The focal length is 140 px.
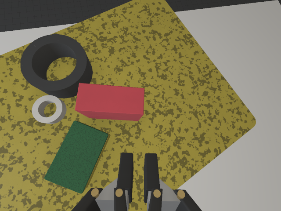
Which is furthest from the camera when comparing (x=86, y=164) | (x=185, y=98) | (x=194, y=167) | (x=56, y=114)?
(x=185, y=98)

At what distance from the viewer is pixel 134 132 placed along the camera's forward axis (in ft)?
0.941

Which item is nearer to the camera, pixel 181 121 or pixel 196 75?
pixel 181 121

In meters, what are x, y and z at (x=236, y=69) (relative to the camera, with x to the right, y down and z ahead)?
(0.240, -0.090, 0.348)

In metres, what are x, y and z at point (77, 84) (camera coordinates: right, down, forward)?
(-0.117, -0.038, 0.259)

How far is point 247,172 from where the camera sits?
29.3 centimetres

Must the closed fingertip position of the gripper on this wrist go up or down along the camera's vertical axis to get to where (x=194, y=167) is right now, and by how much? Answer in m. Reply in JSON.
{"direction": "down", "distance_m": 0.079}

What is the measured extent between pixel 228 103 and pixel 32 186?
0.429 meters

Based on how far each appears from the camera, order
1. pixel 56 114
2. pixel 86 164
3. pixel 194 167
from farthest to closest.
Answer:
pixel 194 167, pixel 56 114, pixel 86 164

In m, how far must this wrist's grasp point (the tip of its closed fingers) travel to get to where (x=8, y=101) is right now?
0.306

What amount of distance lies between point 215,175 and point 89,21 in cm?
44.2

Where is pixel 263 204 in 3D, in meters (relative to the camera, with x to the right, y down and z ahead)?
(0.249, 0.200, 0.283)

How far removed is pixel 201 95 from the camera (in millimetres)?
322

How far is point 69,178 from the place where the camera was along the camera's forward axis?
0.221 m

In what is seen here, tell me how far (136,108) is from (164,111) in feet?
0.363

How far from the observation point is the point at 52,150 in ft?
0.864

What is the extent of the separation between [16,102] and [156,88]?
0.285 m

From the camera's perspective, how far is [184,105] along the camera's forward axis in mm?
312

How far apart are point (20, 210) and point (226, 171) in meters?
0.388

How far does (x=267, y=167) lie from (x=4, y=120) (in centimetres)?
54.4

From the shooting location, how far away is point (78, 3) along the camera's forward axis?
1.330 m

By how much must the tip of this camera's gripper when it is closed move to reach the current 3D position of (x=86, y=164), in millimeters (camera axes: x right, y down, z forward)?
(-87, 48, 110)

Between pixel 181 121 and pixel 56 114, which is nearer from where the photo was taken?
pixel 56 114

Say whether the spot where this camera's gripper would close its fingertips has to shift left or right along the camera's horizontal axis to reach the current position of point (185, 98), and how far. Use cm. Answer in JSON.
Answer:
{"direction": "right", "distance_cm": 10.2}

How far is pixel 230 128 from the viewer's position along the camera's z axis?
1.021ft

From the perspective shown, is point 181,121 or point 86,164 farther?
point 181,121

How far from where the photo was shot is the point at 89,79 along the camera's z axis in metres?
0.292
